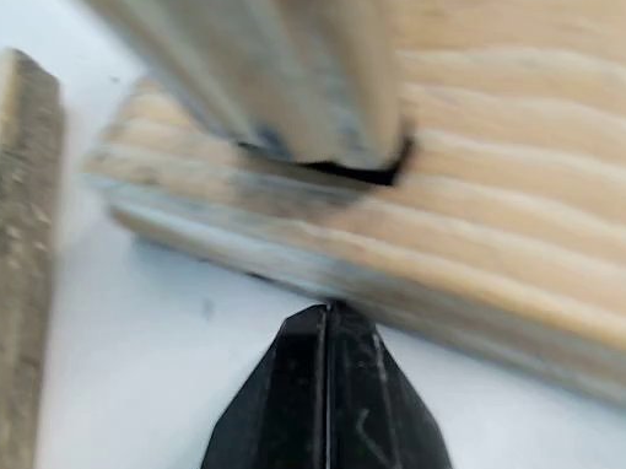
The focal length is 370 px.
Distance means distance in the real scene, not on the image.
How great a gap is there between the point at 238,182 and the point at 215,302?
1.29 inches

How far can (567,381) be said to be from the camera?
0.240 feet

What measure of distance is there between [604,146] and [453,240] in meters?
0.032

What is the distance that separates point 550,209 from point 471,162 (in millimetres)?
18

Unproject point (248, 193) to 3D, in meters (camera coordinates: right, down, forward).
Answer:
(-0.015, -0.009, 0.089)

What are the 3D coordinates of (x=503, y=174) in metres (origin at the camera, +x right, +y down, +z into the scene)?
(0.039, -0.012, 0.078)

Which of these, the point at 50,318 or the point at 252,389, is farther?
the point at 50,318

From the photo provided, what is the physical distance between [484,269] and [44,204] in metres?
0.126

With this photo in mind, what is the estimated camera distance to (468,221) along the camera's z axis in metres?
0.079

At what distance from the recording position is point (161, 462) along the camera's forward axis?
0.082m

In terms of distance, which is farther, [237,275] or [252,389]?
[237,275]

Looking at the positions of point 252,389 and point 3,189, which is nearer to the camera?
point 252,389

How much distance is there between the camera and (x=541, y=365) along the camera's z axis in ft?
0.240

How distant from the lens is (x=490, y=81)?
86 millimetres

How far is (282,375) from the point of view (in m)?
0.065

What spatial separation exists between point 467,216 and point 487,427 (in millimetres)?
45

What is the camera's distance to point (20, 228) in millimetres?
109

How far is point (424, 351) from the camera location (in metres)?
0.077

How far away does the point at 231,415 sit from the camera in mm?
61

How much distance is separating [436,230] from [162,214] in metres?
0.068

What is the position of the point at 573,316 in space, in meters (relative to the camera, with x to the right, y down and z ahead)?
(0.044, 0.014, 0.061)
